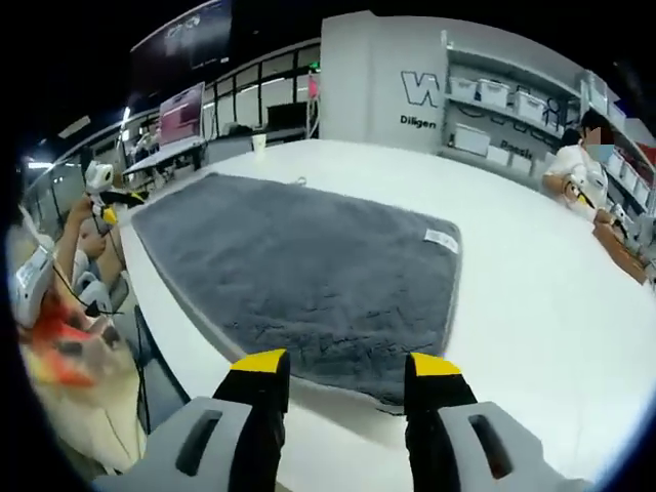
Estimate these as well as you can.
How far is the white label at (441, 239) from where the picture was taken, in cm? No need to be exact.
about 29 centimetres
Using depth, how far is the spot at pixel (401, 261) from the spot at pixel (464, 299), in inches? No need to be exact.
about 3 inches
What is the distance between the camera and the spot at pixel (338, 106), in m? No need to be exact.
about 2.38 metres
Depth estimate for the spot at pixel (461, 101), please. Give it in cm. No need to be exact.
about 143 centimetres
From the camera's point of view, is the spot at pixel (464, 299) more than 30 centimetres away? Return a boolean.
false
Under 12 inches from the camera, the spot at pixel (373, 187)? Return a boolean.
false
